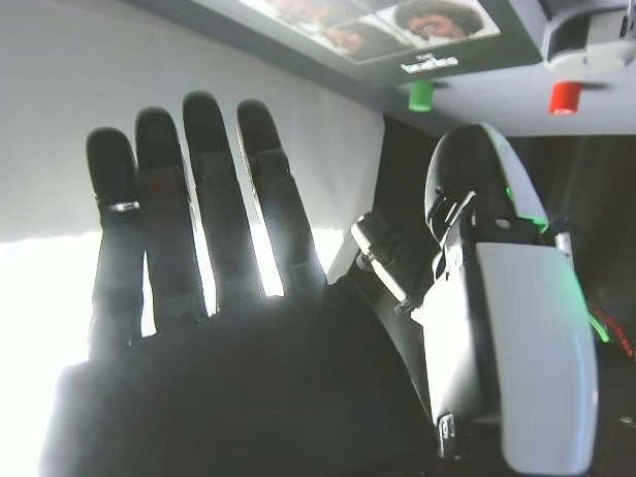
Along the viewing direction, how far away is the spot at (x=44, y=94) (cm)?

25.3 centimetres

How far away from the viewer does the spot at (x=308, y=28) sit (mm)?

227 millimetres

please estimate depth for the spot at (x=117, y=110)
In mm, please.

287 millimetres

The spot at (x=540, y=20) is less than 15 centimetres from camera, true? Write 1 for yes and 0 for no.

0

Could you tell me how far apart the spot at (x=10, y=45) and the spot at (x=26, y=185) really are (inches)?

4.1 inches

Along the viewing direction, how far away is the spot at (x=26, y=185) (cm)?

26.1 centimetres

